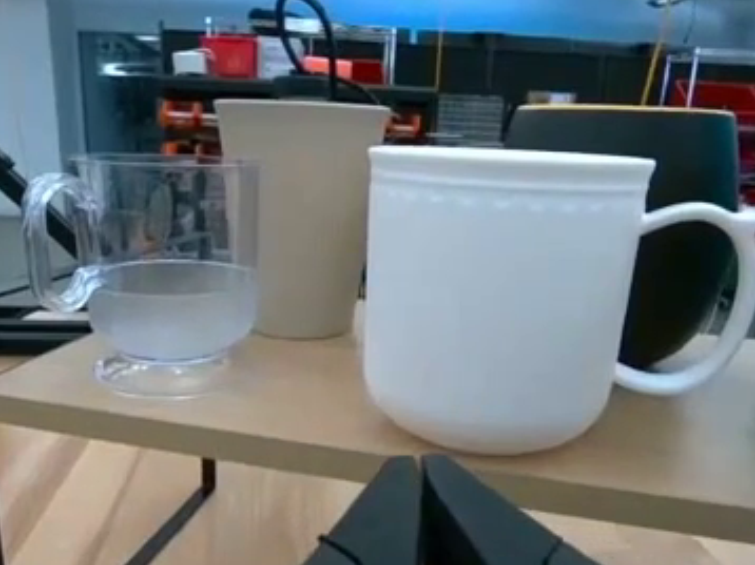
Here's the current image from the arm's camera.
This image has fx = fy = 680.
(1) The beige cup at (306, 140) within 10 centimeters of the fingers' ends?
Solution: No.
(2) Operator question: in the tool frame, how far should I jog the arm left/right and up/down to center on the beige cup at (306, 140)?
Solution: Left 2.9 centimeters, then up 4.3 centimeters.
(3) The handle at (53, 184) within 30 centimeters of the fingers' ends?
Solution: Yes.
